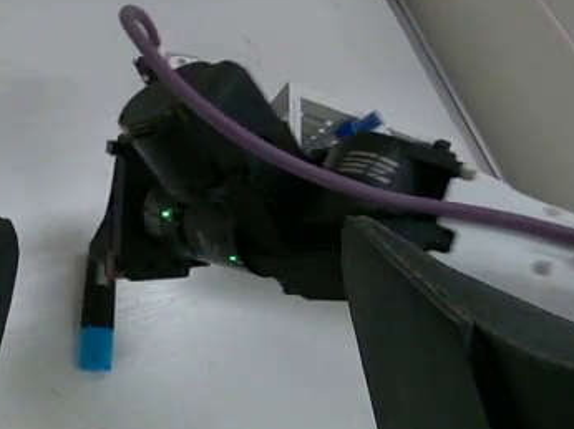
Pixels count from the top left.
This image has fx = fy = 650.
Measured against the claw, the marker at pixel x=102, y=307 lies left.
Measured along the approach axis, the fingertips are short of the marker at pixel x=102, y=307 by 0.150 m.
